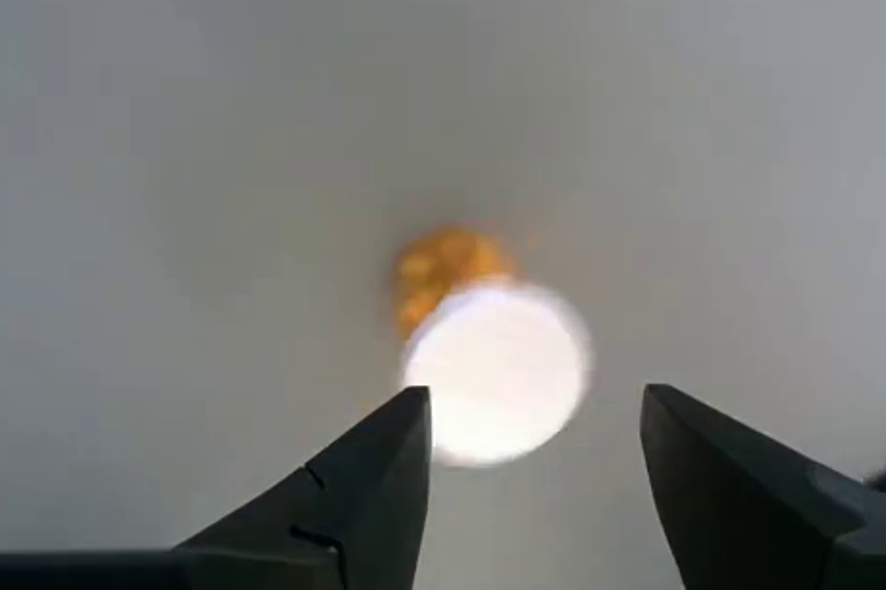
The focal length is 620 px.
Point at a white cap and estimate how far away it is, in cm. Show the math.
Position in the image: (499, 346)
Edges: (464, 288), (533, 448)
Size in the image = √((533 − 464)² + (448 − 288)²) = 174 px
Actual size ≈ 3.9 cm
Distance = focal length × actual size / size in the image = 620 × 3.9 / 174 = 13.9 cm
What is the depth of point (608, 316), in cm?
20.9
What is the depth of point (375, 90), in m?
0.168
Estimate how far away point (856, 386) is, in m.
0.244
